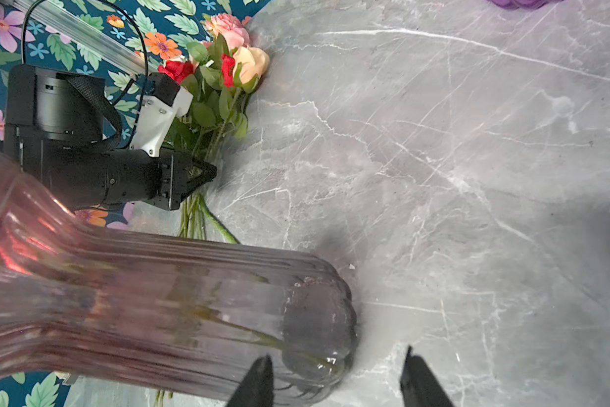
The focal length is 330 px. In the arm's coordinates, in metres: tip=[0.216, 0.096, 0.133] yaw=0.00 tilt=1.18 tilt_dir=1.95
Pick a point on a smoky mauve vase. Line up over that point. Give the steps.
Smoky mauve vase: at (41, 290)
Where the gripper would land: (493, 394)
Error right in the picture ≈ -0.097 m
Error up in the picture ≈ 0.028 m
Picture right, in the arm's axes = (cos(yaw), sin(yaw)) = (cos(0.00), sin(0.00)) = (1.000, 0.000)
Picture up, in the arm's axes = (-sin(yaw), cos(yaw)) = (0.000, 1.000)
Move = error right · picture right + error up · picture up = -0.097 · (1.000, 0.000) + 0.028 · (0.000, 1.000) = (-0.097, 0.028) m
Goal = tip + move = (0.216, 0.096) + (-0.097, 0.028) = (0.119, 0.124) m
Length of the move = √((-0.097)² + 0.028²) = 0.101 m
Lined up before moving (within 0.02 m)? 0.101 ≥ 0.02, so no
